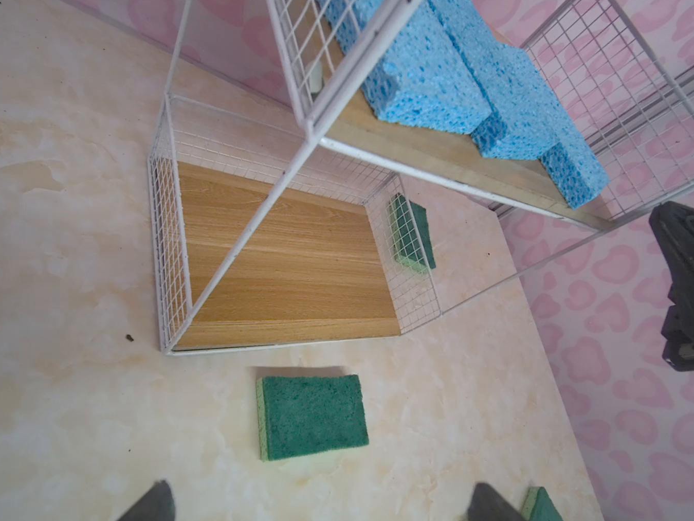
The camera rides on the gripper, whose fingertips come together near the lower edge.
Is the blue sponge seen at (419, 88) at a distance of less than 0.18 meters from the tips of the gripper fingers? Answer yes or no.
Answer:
yes
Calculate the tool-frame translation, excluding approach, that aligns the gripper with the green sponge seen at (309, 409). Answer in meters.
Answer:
left by 0.012 meters, down by 0.149 meters
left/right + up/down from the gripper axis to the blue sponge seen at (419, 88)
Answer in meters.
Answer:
right by 0.039 meters, up by 0.098 meters
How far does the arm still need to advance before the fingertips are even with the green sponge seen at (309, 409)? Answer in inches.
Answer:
approx. 7.6 inches
